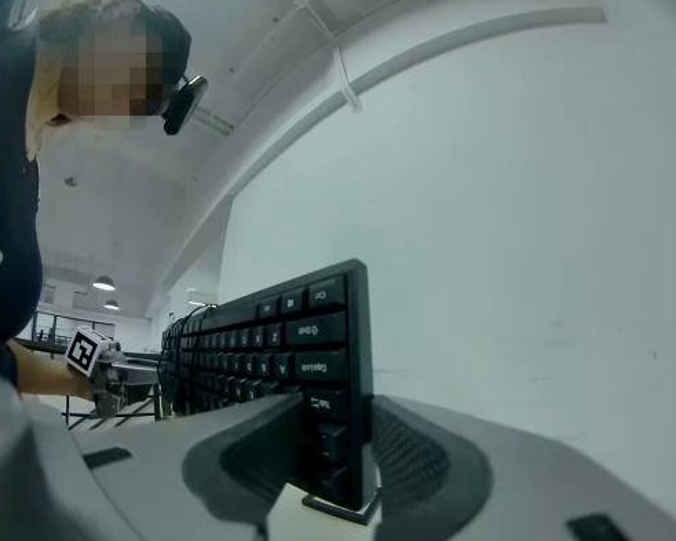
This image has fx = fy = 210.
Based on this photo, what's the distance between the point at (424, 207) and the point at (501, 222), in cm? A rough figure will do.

18

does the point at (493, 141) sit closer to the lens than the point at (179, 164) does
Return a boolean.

true

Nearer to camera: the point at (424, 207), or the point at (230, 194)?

point at (424, 207)

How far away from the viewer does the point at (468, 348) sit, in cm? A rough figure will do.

35

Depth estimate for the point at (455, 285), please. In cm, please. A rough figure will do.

40

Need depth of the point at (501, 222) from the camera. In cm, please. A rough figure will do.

37

